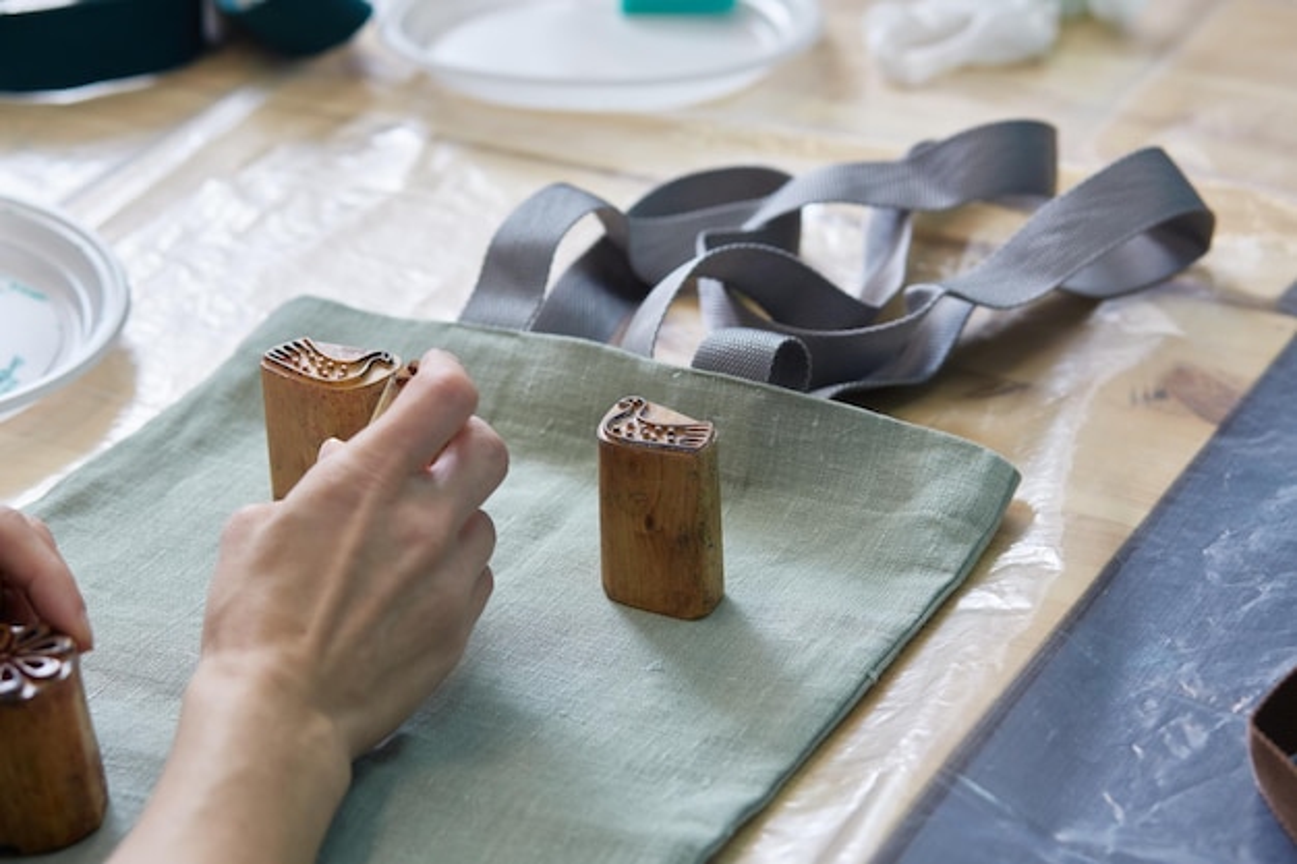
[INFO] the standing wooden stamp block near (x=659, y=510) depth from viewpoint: 946 mm
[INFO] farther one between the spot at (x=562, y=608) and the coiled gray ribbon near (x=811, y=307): the coiled gray ribbon near (x=811, y=307)
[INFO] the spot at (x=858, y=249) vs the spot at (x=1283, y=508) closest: the spot at (x=1283, y=508)
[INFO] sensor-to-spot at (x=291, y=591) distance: 880 mm
